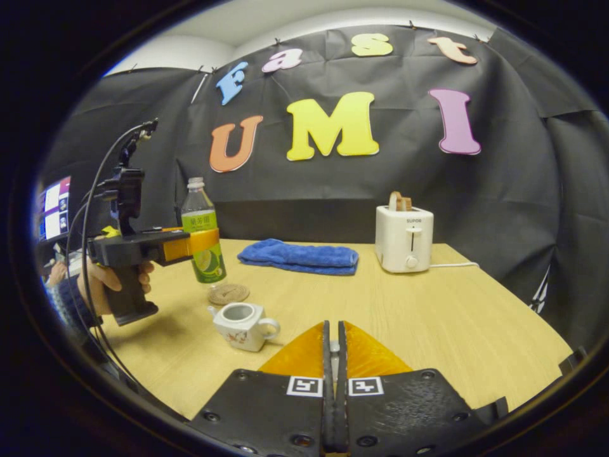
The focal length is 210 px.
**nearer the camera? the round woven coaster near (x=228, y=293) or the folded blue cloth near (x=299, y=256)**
The round woven coaster.

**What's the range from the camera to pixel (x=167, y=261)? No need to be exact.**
Approximately 22 cm.

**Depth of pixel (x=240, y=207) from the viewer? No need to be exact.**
Approximately 90 cm.

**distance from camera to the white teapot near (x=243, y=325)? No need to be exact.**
Approximately 21 cm.

